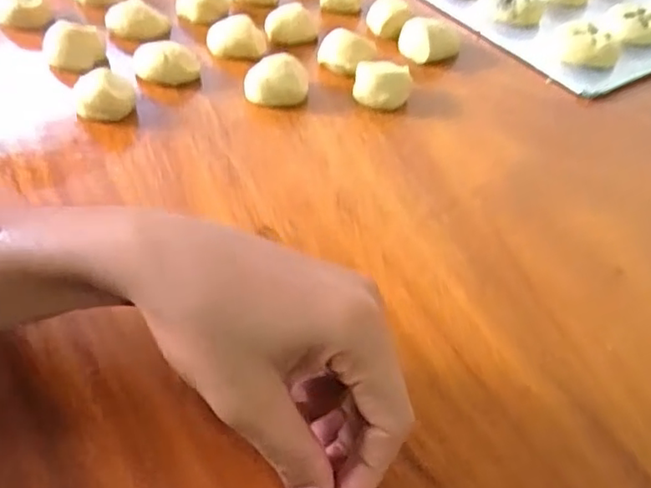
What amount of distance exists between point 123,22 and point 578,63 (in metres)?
0.386

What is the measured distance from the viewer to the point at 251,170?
401 millimetres

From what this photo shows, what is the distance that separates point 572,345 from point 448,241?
0.091 meters

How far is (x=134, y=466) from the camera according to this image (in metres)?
0.263

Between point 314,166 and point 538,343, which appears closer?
point 538,343

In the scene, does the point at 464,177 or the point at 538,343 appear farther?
the point at 464,177

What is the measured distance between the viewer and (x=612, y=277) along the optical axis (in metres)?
0.354

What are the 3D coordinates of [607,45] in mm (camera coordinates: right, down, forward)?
(235, -165, 511)

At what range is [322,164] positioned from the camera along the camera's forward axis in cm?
40.9

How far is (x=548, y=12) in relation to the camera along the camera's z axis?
2.002 ft

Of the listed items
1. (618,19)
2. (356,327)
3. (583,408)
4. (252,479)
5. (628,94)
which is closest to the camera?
(356,327)

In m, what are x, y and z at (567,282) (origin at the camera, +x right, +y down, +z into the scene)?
(0.137, 0.021, 0.347)

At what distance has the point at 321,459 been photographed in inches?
9.40

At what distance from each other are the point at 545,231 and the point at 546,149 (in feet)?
0.287

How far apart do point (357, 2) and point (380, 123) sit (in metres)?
0.183

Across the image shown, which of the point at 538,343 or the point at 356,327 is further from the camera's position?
the point at 538,343

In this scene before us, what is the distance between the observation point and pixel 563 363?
312 millimetres

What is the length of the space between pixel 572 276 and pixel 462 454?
13.2 cm

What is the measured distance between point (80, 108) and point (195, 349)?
27.7 centimetres

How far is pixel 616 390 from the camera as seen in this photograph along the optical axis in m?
0.307

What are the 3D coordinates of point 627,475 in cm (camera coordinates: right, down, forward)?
(13.8, 10.5, 28.0)

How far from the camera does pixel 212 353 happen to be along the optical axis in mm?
227

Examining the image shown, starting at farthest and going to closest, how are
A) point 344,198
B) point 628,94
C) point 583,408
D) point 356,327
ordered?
1. point 628,94
2. point 344,198
3. point 583,408
4. point 356,327
